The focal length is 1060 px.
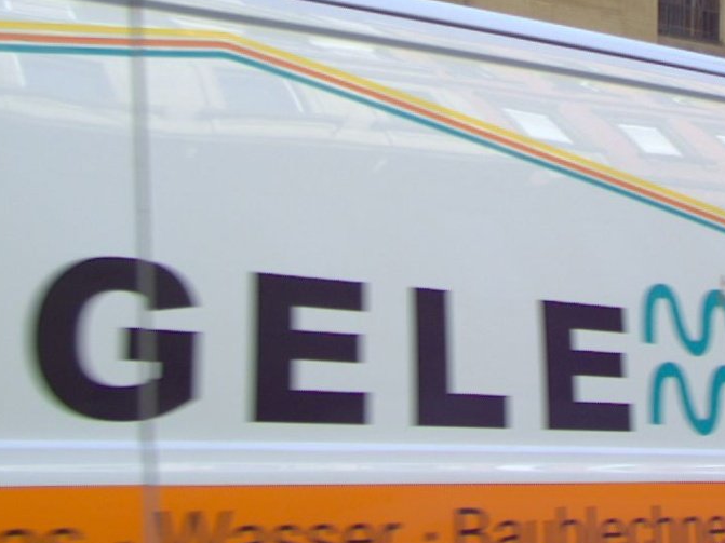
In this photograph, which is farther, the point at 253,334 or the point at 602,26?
the point at 602,26

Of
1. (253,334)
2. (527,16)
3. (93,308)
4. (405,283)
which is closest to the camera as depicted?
(93,308)

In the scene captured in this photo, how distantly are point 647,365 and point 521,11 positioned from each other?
0.50 m

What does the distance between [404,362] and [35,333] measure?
425mm

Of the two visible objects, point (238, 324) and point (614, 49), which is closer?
point (238, 324)

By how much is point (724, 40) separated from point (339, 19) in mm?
710

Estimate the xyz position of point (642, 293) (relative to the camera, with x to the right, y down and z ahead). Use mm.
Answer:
(409, 29, 1511)

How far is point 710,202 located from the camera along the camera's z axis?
4.63ft

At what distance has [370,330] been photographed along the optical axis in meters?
1.13

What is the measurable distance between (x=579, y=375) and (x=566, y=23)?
451 millimetres

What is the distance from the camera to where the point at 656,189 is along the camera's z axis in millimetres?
1430

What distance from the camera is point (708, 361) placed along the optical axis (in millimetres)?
1539

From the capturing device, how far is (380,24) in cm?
130

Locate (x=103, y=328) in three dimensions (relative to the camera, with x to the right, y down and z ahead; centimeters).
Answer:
(-27, 6, 121)

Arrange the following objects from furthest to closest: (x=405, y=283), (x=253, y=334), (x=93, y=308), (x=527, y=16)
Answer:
(x=527, y=16) → (x=405, y=283) → (x=253, y=334) → (x=93, y=308)

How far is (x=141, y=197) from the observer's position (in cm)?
131

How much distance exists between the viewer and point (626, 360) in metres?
1.40

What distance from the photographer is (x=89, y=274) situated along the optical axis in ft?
3.98

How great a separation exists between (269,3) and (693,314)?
0.64 m

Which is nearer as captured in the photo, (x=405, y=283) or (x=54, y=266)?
(x=54, y=266)

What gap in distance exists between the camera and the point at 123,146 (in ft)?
4.32

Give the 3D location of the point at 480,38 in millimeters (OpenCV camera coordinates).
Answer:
(173, -320, 1526)

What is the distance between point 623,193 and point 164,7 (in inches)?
24.8
